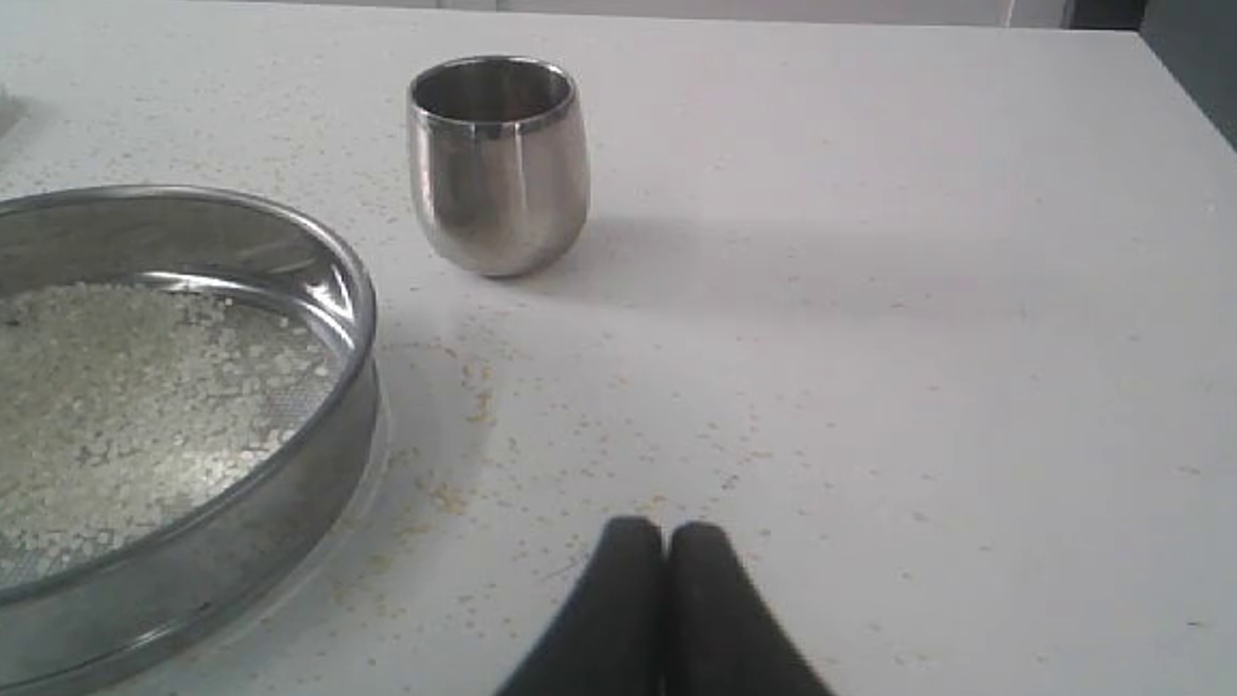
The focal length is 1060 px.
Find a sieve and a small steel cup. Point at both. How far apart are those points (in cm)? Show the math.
Sieve: pixel (254, 273), depth ≈ 42.4 cm
Small steel cup: pixel (499, 136), depth ≈ 40.2 cm
Offset across the image ≈ 11.3 cm
Depth offset = 42.4 − 40.2 = 2.2 cm
Distance = √(offset across the image² + depth offset²) = √(11.3² + 2.2²) = 11.5 cm
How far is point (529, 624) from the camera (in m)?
0.307
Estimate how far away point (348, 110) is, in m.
0.583
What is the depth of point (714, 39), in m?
0.665
